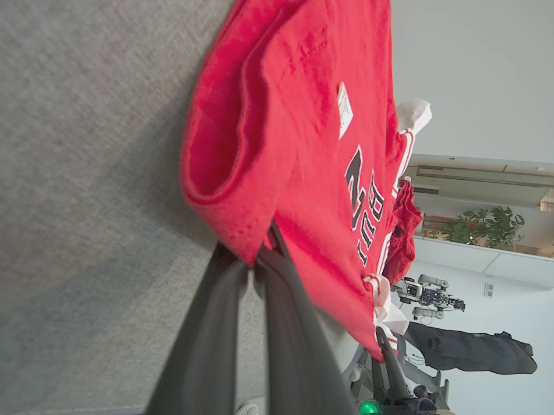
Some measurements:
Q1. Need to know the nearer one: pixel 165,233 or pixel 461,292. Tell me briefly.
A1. Pixel 165,233.

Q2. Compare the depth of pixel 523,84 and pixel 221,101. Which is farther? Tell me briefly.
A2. That would be pixel 523,84.

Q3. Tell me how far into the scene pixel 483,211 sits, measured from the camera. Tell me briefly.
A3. Somewhere near 365.9 centimetres.

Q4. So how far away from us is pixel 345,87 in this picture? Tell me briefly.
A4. About 16.9 centimetres.

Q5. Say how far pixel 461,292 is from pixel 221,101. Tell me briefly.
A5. It comes to 354.9 centimetres.

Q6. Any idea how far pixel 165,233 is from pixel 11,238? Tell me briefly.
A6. Somewhere around 4.2 centimetres.

